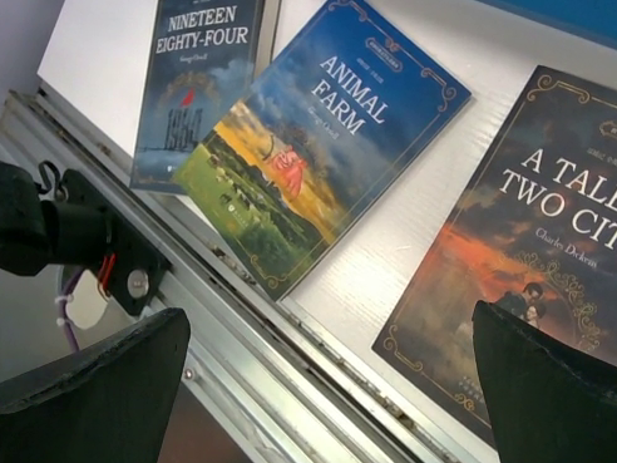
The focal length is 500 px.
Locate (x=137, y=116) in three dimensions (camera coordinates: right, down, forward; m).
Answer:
(-0.173, -0.117, 0.520)

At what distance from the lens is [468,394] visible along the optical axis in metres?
0.287

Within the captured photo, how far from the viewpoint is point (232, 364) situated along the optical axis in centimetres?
42.3

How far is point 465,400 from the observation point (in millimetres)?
288

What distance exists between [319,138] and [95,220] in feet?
0.845

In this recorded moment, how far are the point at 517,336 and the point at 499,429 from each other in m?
0.028

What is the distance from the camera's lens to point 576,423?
0.078 metres

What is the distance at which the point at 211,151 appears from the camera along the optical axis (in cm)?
41.7

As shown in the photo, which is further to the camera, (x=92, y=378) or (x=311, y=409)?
(x=311, y=409)

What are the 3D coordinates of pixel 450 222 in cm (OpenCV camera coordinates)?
(9.0, -0.6, 30.9)

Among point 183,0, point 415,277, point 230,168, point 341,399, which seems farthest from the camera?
point 183,0

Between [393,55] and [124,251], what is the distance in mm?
321

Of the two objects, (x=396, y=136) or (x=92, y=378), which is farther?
(x=396, y=136)

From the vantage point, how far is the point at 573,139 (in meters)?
0.271

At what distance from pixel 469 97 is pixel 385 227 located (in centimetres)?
10.5

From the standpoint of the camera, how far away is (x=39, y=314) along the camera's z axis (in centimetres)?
58.9

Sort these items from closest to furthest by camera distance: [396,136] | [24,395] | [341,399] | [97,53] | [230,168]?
[24,395], [396,136], [341,399], [230,168], [97,53]

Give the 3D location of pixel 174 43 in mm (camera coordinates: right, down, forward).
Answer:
(-123, -174, 474)

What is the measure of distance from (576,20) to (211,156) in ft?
0.917

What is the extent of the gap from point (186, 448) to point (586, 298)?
357 mm

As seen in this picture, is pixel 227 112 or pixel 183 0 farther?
pixel 183 0

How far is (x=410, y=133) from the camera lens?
0.341 meters

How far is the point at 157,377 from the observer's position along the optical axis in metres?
0.127
